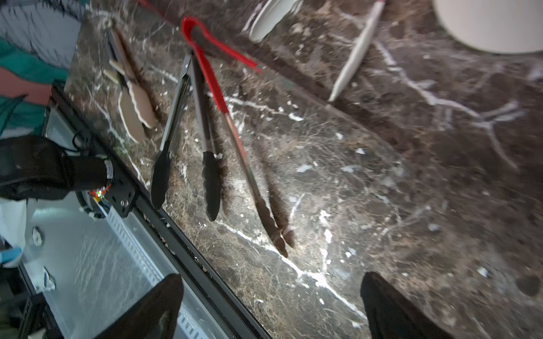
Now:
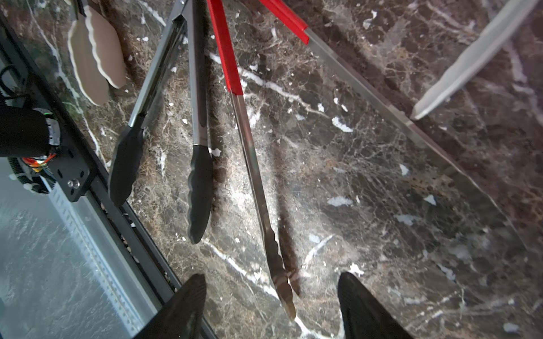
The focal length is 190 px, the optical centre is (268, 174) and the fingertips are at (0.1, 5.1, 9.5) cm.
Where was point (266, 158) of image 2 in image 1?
[252, 151]
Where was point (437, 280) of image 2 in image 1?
[378, 206]
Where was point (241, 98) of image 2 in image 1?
[228, 114]
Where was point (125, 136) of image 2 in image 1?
[158, 158]
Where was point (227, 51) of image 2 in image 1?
[215, 88]
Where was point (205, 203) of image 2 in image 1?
[215, 191]
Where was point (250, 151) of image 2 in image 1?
[239, 146]
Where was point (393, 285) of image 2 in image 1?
[351, 218]
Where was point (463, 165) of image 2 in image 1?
[373, 123]
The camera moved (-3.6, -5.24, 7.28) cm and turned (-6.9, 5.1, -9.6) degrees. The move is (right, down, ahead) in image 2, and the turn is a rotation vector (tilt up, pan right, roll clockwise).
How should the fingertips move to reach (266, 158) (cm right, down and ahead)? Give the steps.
Same point in image 1: (252, 151)
Lens distortion: small
Corrected for the turn = (252, 151) rotated by (6.9, -5.1, 9.6) degrees = (240, 123)
Shift in y = 123 - 158 = -35 px
Pixels from centre = 123 - 174 = -51 px
Depth = (focal length * move down - pixels from centre * move ahead) / shift = (190 * (-5.24) - (-51) * 7.28) / (-35) = (-995.6 - (-371.28)) / (-35) = -624.32 / (-35) = 17.8 cm
Right of the camera = (x - centre x) * depth / focal length = (266 - 268) * 17.8 / 190 = -0.2 cm
Down from the camera = (y - centre y) * depth / focal length = (158 - 174) * 17.8 / 190 = -1.5 cm
Offset = (right, down, depth) - fingertips = (-0.2, -1.5, 17.8) - (0.1, 5.1, 9.5) = (-0.3, -6.6, 8.3) cm
Is that point where the fingertips would close? no
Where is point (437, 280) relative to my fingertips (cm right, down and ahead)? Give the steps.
Same point in image 1: (378, 206)
Lens distortion: small
Corrected for the turn = (378, 206) rotated by (6.9, -5.1, 9.6) degrees = (350, 197)
Shift in x = 350 - 437 = -87 px
Pixels from centre = 350 - 268 = 82 px
Depth = (focal length * move right - pixels from centre * move ahead) / shift = (190 * (-3.6) - 82 * 7.28) / (-87) = (-684 - 596.96) / (-87) = -1280.96 / (-87) = 14.7 cm
Right of the camera ~ 13.1 cm
Down from the camera ~ 7.7 cm
Offset = (right, down, depth) - fingertips = (13.1, 7.7, 14.7) - (0.1, 5.1, 9.5) = (13.0, 2.6, 5.2) cm
Is that point where the fingertips would close? no
